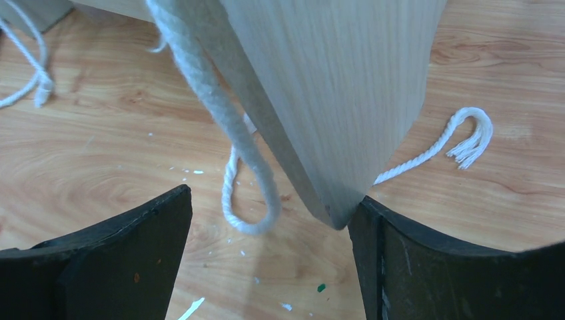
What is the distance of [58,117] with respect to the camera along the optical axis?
12.15 inches

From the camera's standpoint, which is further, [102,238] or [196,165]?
[196,165]

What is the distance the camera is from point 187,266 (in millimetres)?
207

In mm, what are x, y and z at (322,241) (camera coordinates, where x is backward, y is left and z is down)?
(-196, -29, 57)

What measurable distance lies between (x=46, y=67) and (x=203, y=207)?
1.004ft

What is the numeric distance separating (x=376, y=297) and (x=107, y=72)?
354mm

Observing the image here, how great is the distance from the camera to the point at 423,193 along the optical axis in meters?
0.20

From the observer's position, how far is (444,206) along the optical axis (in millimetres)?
190

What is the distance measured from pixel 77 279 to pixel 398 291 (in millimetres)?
85

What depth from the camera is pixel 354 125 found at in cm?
8.8

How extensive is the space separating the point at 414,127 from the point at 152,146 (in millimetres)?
226

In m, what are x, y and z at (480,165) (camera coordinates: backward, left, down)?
(-0.197, -0.140, 0.005)

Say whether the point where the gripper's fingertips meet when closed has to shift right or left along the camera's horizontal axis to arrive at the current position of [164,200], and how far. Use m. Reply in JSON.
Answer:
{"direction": "left", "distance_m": 0.043}

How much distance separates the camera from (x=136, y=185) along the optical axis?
248 mm

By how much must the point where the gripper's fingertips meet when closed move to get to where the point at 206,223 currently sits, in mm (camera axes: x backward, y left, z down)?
(-70, 50, 32)

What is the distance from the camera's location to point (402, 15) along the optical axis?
8.3cm

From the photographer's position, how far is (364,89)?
0.272 feet

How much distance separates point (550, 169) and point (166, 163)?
28.6 cm

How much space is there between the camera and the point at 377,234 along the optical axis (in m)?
0.10

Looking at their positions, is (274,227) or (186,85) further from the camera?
(186,85)

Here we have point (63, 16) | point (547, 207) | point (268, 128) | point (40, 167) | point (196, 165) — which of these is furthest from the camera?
point (63, 16)

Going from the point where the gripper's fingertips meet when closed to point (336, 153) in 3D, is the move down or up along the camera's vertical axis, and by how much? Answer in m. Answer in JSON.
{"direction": "up", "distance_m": 0.019}

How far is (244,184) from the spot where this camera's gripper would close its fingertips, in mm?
81

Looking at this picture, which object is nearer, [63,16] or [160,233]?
[160,233]

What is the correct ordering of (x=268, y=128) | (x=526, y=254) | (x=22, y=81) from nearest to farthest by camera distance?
(x=526, y=254) < (x=268, y=128) < (x=22, y=81)

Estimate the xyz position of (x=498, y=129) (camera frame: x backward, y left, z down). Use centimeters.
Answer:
(-20.6, -15.9, -2.1)

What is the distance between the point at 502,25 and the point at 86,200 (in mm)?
396
